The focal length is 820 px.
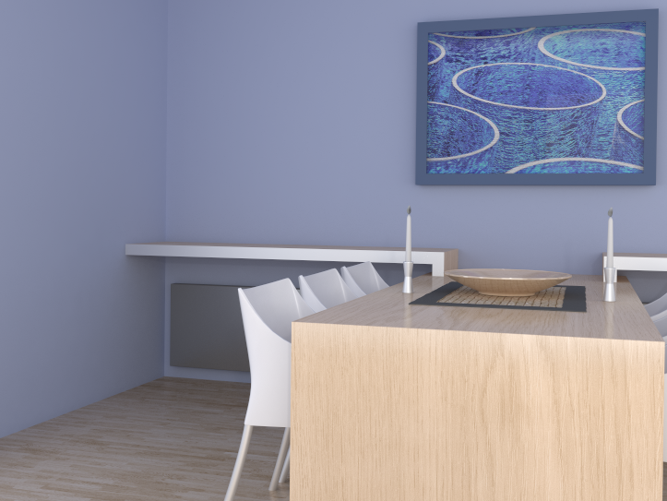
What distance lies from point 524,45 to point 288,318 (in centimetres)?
225

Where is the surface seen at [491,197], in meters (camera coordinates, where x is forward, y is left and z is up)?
(4.49, -0.87, 0.29)

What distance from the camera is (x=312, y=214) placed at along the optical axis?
4806 mm

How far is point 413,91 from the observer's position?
15.1 ft

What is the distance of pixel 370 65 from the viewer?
4.66 m

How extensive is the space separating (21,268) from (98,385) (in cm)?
92

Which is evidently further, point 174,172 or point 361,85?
point 174,172

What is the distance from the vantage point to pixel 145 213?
4856 millimetres

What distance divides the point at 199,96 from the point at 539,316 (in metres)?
3.06

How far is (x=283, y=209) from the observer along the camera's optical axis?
486 centimetres

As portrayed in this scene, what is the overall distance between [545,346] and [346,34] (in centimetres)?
299

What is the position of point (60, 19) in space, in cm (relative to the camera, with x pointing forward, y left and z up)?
(403, 135, 114)

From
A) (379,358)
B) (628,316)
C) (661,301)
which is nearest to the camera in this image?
(379,358)

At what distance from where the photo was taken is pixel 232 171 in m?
4.95

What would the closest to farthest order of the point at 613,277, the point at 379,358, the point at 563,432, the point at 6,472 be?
the point at 563,432 → the point at 379,358 → the point at 613,277 → the point at 6,472

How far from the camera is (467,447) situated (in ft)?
7.31

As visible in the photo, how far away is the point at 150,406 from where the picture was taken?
4.35 meters

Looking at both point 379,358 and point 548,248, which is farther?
point 548,248

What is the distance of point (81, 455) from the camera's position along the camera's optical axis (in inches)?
137

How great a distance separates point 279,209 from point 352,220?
456 millimetres

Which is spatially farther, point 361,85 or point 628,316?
point 361,85

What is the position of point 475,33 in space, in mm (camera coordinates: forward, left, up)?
(4409, -774, 1180)

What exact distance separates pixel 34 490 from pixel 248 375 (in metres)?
2.01
